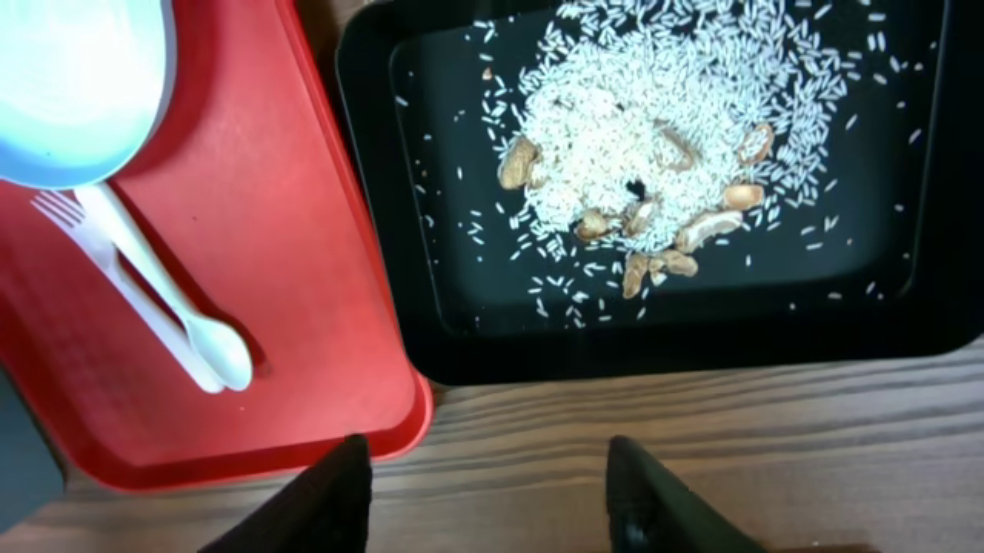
Operator: How far are the fingers' ends from the black tray at <371, 185>, in centimetres?
Robot: 17.1
Operator: tell me up or down in the wrist image to point at the crumbs at <646, 140>
Robot: up
Operator: how much further forward from fingertips to the spoon at <217, 352>
Answer in centimetres.
Robot: 19.5
Operator: Relative to the gripper, how far over to the left or right is the spoon at <217, 352>, in centimetres? Use signs: + is right.
Robot: -17.4
Operator: how much further does the gripper need to advance to be level with the crumbs at <646, 140>
Answer in centimetres.
Robot: 17.2
Operator: For the crumbs at <646, 140>, what's the left/right correction for the gripper, in centimetres? Positive means right.
Robot: +7.5
